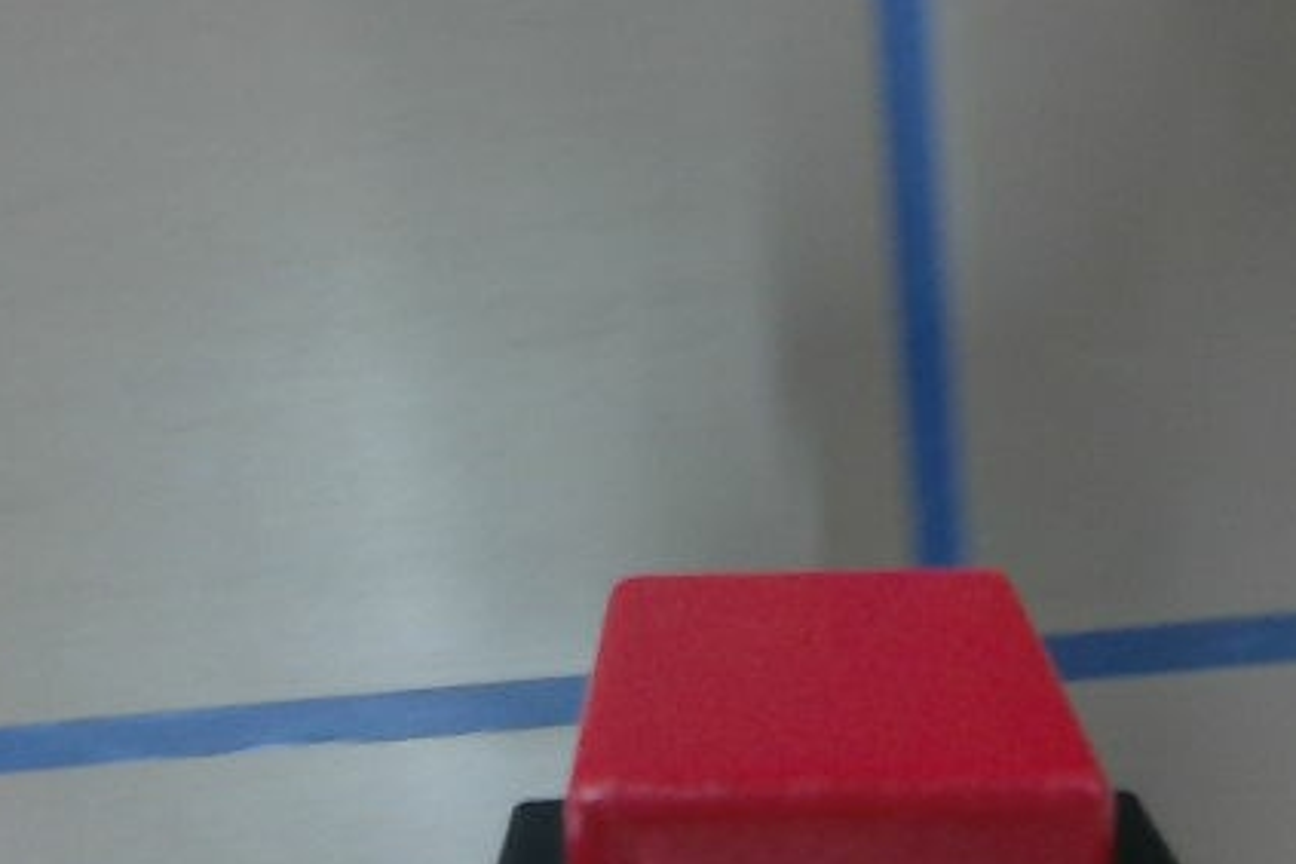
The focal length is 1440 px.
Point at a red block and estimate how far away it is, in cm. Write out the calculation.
Location: (841, 801)
Edges: (568, 833), (1110, 833)
Span in pixels = 1110 - 568 = 542 px
Real span ≈ 5.1 cm
Distance = focal length · real span / span in pixels = 1440 · 5.1 / 542 = 13.5 cm
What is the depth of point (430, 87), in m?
0.284
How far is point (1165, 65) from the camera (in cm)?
27.5
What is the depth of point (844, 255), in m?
0.285
